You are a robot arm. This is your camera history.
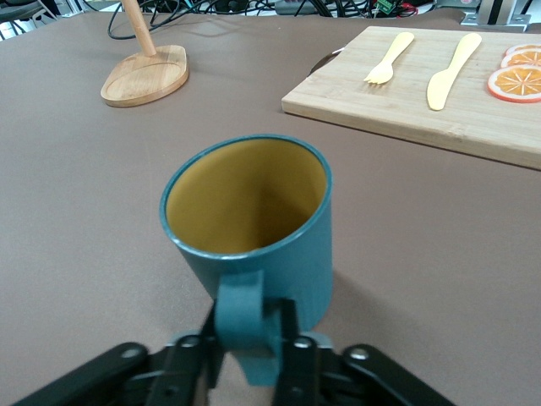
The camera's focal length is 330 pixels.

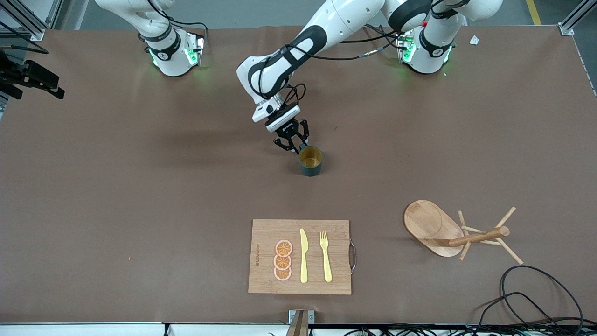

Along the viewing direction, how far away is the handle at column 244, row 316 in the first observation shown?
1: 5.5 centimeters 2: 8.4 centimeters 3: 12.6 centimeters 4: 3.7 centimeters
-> 3
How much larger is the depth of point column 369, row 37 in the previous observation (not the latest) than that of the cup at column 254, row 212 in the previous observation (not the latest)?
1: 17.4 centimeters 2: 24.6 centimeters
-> 2
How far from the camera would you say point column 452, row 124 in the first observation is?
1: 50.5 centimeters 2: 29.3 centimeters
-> 2
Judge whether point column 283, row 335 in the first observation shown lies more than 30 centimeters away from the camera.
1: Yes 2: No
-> 2
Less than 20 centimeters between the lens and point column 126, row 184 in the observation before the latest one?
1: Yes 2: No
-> 2
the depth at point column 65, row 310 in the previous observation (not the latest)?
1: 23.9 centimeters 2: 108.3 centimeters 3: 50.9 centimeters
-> 1
